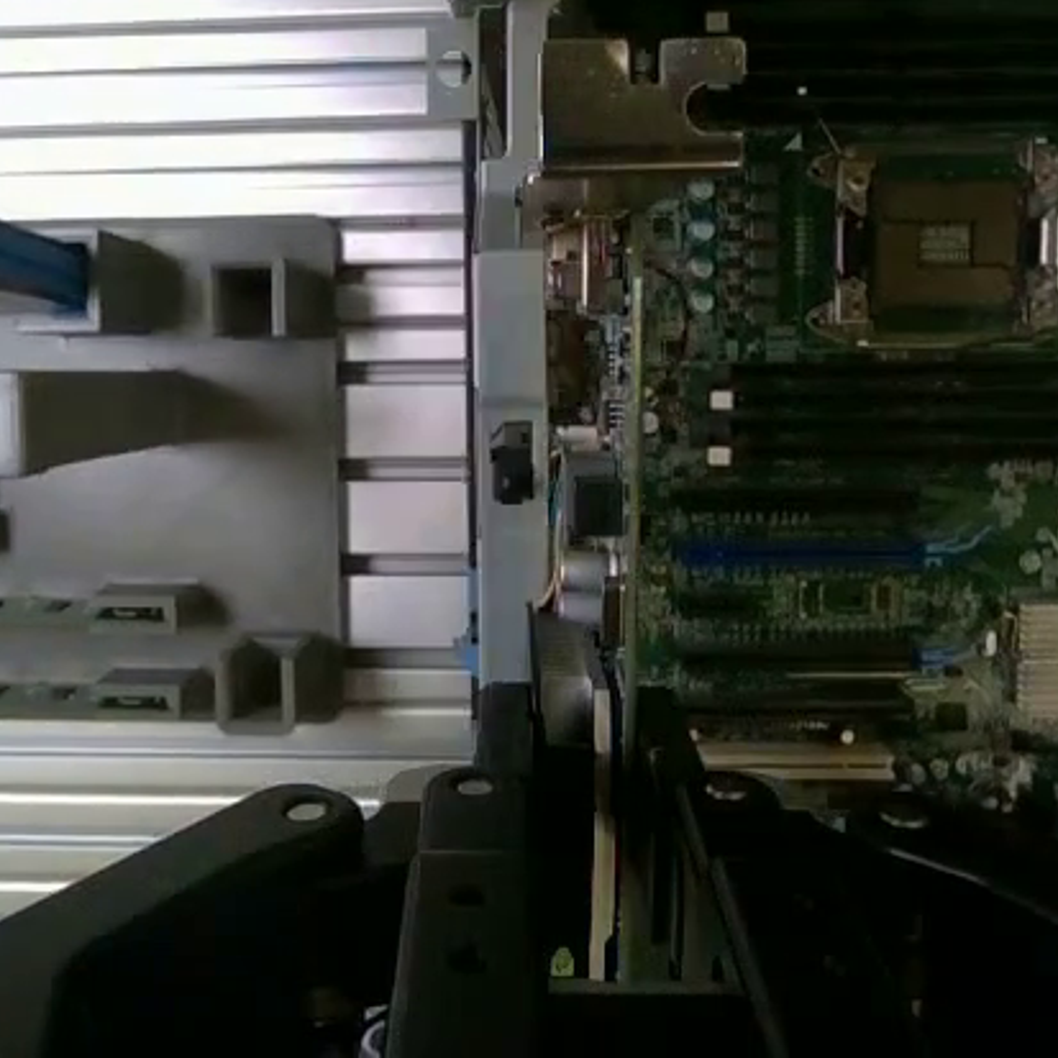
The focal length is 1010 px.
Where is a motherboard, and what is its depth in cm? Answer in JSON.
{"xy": [977, 513], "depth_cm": 38.3}
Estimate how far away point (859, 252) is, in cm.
37.5
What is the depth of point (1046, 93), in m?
0.367
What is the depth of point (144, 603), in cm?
39.5
